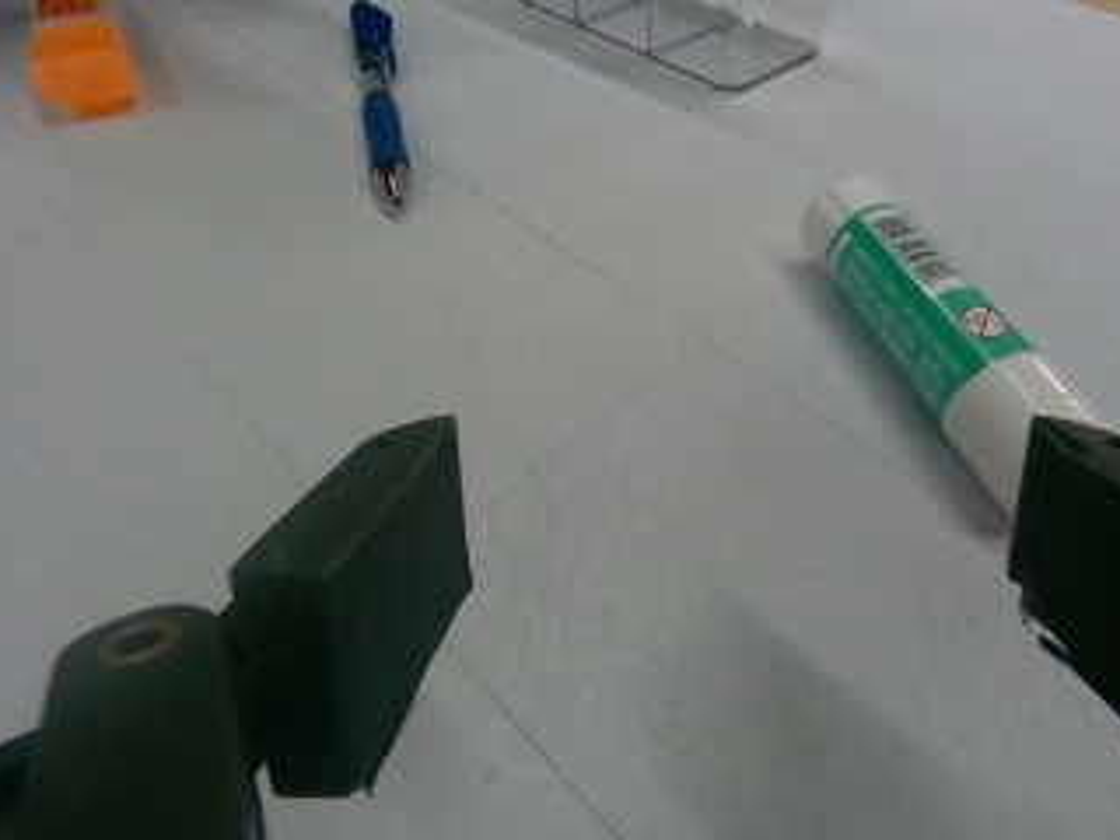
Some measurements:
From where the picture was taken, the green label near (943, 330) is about 16 centimeters away.
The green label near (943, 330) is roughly 2 centimeters across.
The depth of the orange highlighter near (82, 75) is 24 centimeters.
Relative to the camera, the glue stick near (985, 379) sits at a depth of 15 centimeters.
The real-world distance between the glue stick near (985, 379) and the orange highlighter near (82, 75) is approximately 29 centimeters.
